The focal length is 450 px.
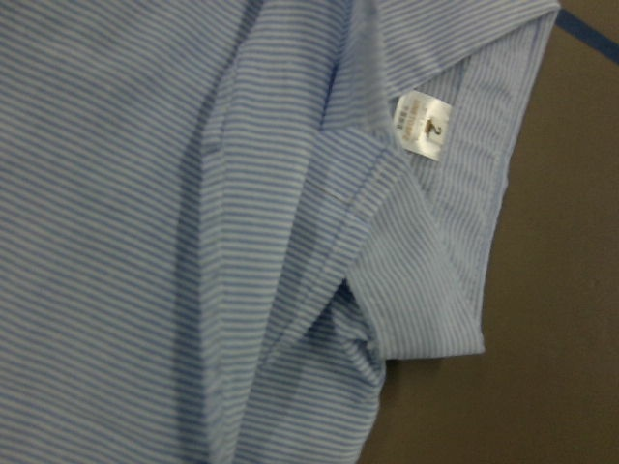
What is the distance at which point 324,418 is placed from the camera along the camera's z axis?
16.4 centimetres

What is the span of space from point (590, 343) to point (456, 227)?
0.098 metres

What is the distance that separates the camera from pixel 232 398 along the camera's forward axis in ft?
0.479

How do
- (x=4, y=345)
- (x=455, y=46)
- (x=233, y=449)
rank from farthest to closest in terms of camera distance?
(x=455, y=46) → (x=233, y=449) → (x=4, y=345)

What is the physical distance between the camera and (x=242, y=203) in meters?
0.150

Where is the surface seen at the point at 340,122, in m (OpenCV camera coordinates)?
(0.011, -0.040, 0.166)

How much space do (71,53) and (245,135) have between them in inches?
2.32

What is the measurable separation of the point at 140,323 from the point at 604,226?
21.9 cm

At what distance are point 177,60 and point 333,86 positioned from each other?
0.183 ft

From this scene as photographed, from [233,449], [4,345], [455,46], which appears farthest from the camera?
[455,46]

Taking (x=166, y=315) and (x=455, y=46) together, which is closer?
(x=166, y=315)

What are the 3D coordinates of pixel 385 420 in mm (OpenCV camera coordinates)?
(30, 76, 179)

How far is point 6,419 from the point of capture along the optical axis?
0.125 m

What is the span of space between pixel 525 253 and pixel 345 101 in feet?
0.365

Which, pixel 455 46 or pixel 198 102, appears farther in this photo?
pixel 455 46

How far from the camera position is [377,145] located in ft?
0.551

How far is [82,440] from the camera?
5.18 inches

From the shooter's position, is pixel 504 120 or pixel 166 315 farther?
pixel 504 120

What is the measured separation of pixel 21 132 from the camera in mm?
134

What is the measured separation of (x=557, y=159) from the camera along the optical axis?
21.4 centimetres

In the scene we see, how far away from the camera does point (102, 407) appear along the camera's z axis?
5.27 inches

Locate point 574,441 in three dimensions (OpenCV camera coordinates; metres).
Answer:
(0.125, 0.100, 0.212)

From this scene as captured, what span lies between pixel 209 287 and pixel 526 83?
0.548ft
